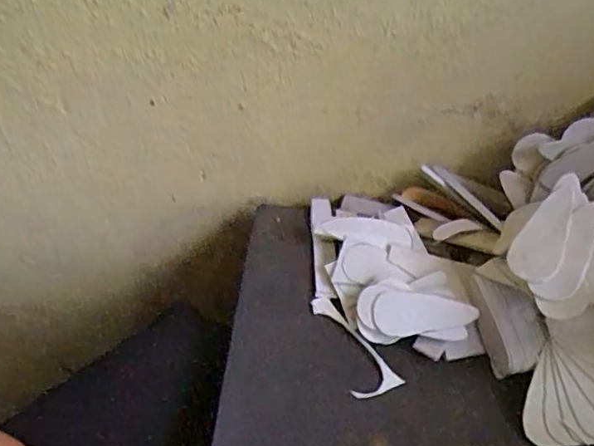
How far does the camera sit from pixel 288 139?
18.63 inches

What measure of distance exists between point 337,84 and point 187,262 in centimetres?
25.9

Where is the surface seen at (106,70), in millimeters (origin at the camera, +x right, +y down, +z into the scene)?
(-144, -115, 429)

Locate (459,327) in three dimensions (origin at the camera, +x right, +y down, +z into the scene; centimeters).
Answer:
(11.2, 7.2, 39.3)

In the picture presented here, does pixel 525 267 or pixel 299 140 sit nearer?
pixel 525 267

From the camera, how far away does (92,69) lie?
429 mm

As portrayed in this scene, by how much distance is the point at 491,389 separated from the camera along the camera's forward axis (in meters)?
0.397

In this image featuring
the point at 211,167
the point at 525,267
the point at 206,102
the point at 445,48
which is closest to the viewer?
the point at 525,267

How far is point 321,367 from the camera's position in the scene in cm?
39.4

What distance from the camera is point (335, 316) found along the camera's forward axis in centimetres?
42.1

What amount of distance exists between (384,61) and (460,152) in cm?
11.1

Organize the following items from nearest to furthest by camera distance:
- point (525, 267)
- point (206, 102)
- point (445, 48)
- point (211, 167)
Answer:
point (525, 267), point (445, 48), point (206, 102), point (211, 167)

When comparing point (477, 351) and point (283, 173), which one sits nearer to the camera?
point (477, 351)

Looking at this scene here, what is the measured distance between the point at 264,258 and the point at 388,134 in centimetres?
14.3

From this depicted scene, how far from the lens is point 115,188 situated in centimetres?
52.1

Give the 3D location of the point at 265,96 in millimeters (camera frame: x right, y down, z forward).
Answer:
(-25, -98, 439)

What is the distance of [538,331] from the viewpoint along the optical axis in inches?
14.98

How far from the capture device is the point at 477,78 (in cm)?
42.0

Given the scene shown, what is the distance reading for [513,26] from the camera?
388mm

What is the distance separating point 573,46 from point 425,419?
0.279 metres

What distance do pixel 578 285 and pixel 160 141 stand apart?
33.6cm

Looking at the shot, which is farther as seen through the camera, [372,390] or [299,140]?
[299,140]

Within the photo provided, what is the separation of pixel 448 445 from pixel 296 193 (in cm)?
24.6
